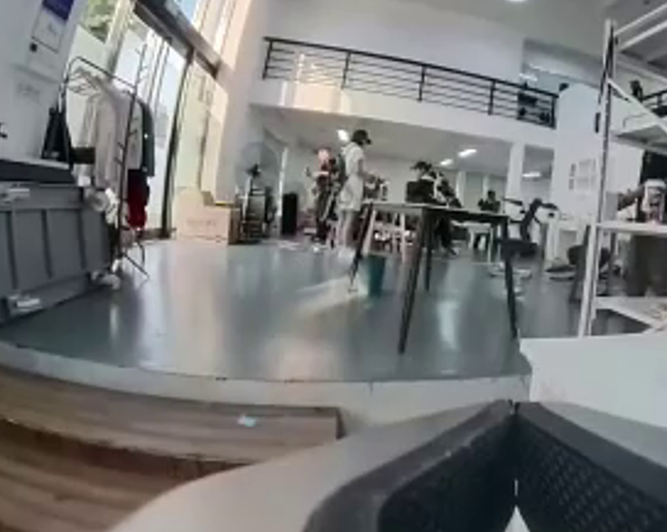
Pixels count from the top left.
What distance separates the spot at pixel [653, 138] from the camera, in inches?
Its depth is about 44.0 inches.

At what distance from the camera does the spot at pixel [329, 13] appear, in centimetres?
That's 551.5 centimetres.

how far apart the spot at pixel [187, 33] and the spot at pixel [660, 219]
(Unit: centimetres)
Somewhere around 497.9 centimetres.

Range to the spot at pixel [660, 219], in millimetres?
Close to 1018 millimetres.

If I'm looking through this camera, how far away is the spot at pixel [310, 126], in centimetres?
Approximately 580.1 centimetres.

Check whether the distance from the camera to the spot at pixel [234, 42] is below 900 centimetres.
yes

